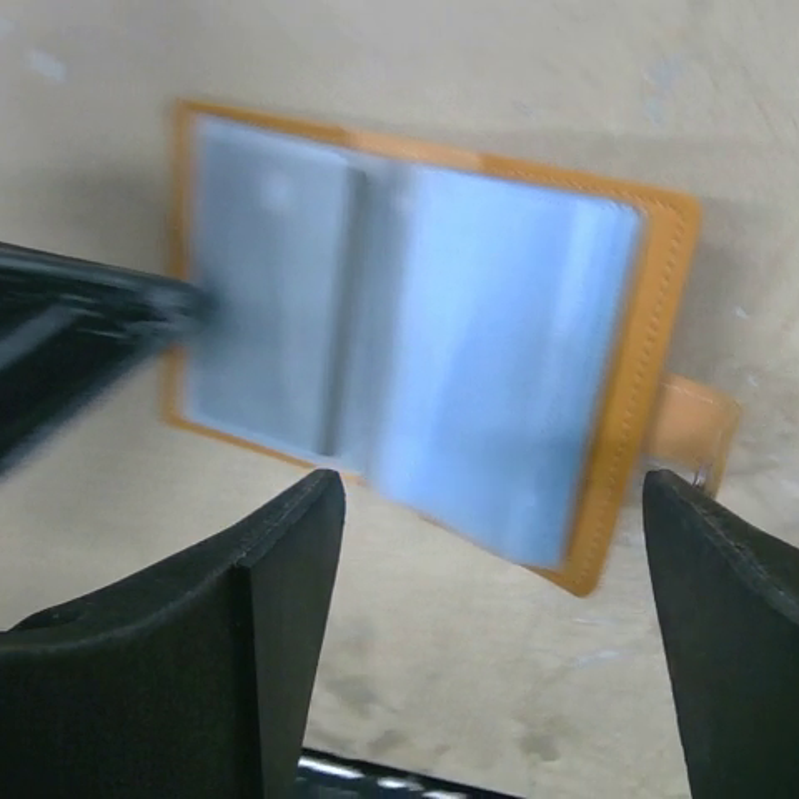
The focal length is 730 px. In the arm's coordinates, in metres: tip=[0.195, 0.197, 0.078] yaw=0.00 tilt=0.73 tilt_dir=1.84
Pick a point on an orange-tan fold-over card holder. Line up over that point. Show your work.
Orange-tan fold-over card holder: at (443, 283)
Going straight down, the gripper lands at: (535, 432)
Error right in the image: about -0.026 m
Error up in the image: about 0.039 m
Image right, in the arm's axes = (cos(yaw), sin(yaw)) = (cos(0.00), sin(0.00)) = (1.000, 0.000)
Image up, in the arm's axes = (-sin(yaw), cos(yaw)) = (0.000, 1.000)
Move = error right * image right + error up * image up = -0.026 * (1.000, 0.000) + 0.039 * (0.000, 1.000) = (-0.026, 0.039) m
Target = tip + move = (0.195, 0.197) + (-0.026, 0.039) = (0.169, 0.236) m
Distance to move = sqrt((-0.026)^2 + 0.039^2) = 0.047 m
Lined up already (within 0.02 m)? 0.047 >= 0.02, so no
